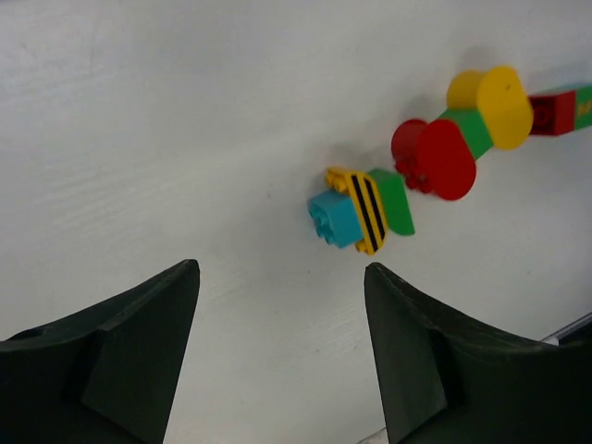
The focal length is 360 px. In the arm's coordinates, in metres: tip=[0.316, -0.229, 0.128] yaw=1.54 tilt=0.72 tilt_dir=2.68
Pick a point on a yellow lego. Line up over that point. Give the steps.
Yellow lego: at (356, 184)
Going straight down, the gripper lands at: (231, 217)
Offset right in the image ~ 0.075 m
Offset up in the image ~ 0.023 m
Image right, in the arm's axes = (cos(yaw), sin(yaw)) = (cos(1.54), sin(1.54)) = (0.031, 1.000)
Image up, in the arm's axes = (-sin(yaw), cos(yaw)) = (-1.000, 0.031)
Move = offset right * image right + offset up * image up = 0.075 * (0.031, 1.000) + 0.023 * (-1.000, 0.031) = (-0.021, 0.076) m
Goal = tip + move = (0.316, -0.229) + (-0.021, 0.076) = (0.295, -0.153) m
Distance to move = sqrt((-0.021)**2 + 0.076**2) = 0.079 m
Lined up before moving (within 0.02 m)? 0.079 >= 0.02, so no
